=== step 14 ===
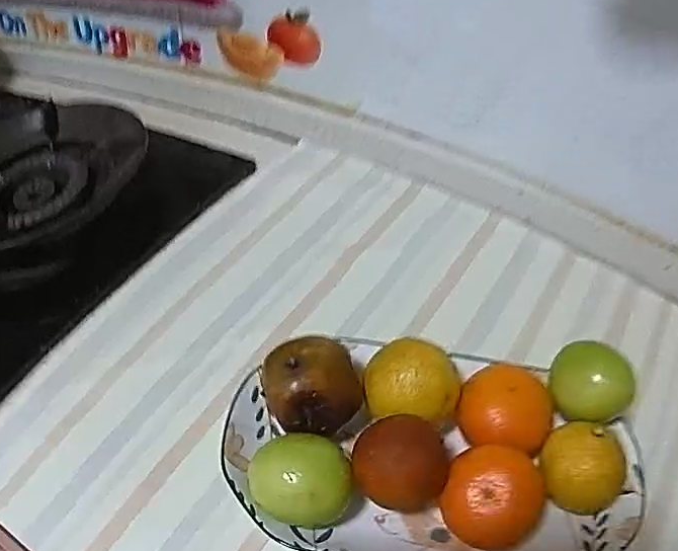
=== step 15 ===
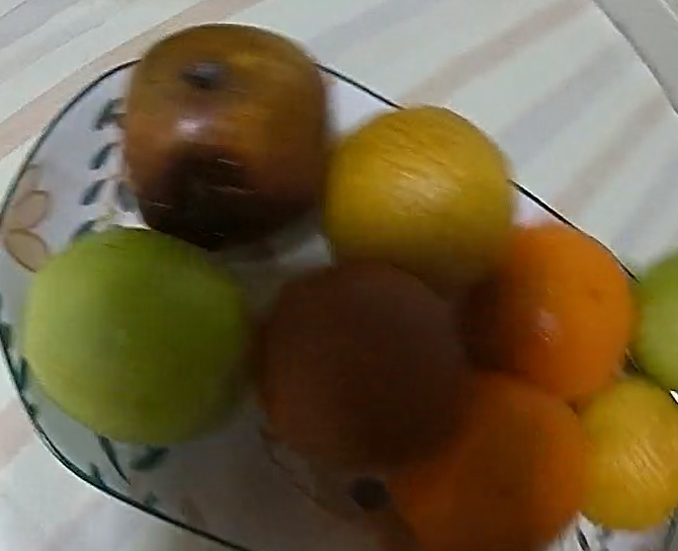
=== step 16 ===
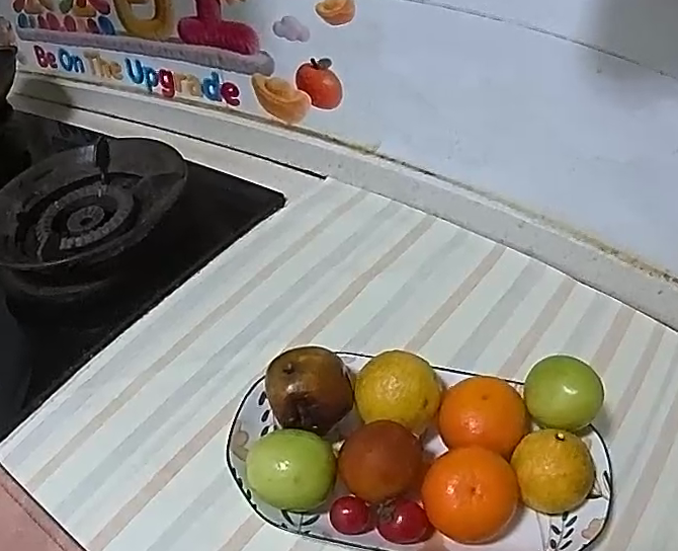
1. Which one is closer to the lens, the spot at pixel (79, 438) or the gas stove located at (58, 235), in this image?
The closer one is the spot at pixel (79, 438).
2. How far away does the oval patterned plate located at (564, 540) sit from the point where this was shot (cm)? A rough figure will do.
Its depth is about 37 cm.
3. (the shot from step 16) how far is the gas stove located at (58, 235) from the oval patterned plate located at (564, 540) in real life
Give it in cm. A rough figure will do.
roughly 57 cm
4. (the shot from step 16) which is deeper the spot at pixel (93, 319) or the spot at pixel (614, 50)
The spot at pixel (93, 319), I'd say.
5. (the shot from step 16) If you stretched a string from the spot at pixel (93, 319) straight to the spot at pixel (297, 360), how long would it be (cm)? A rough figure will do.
Somewhere around 25 cm.
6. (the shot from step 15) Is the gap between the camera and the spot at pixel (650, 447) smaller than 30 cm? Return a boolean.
true
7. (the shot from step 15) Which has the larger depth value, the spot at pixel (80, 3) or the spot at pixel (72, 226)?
The spot at pixel (80, 3).
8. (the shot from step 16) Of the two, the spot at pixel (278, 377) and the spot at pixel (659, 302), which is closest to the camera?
I'd say the spot at pixel (278, 377).
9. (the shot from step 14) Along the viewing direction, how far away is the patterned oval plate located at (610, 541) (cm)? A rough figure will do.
Around 33 cm.
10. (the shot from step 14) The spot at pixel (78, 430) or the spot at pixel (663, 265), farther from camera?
The spot at pixel (663, 265) lies farther out.
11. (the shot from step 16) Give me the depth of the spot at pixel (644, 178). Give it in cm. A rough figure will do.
That's 50 cm.
